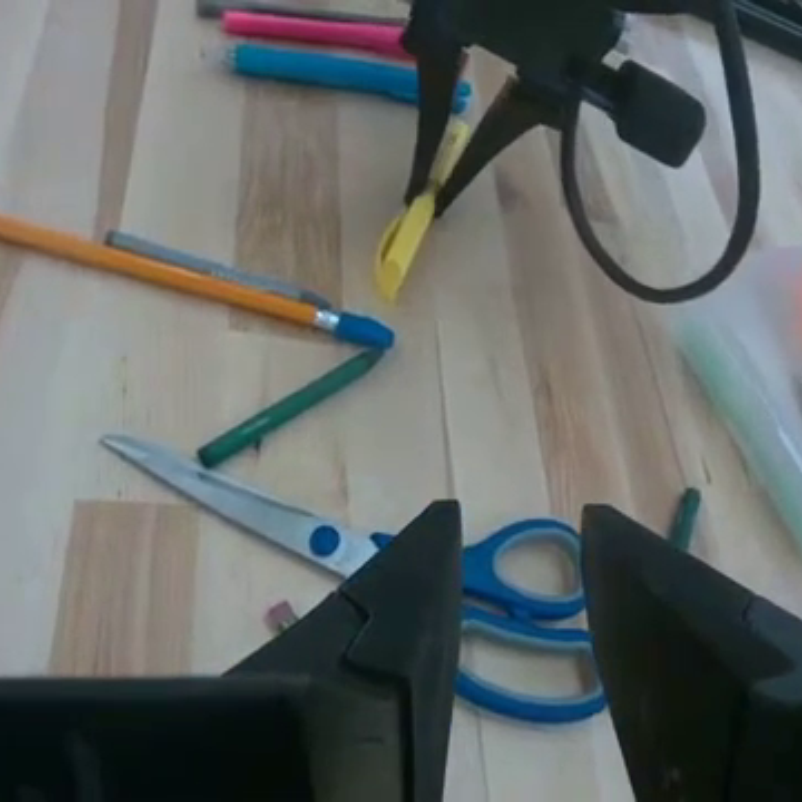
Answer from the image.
The sideways correction needed to align the end effector with the scissors seen at (326, 540) is 5 centimetres to the left.
In the wrist camera image, the vertical offset of the scissors seen at (326, 540) from the gripper's pointing line is 8 centimetres down.
Counting only the direction the gripper points, the scissors seen at (326, 540) is ahead of the jaw tips by 12 centimetres.
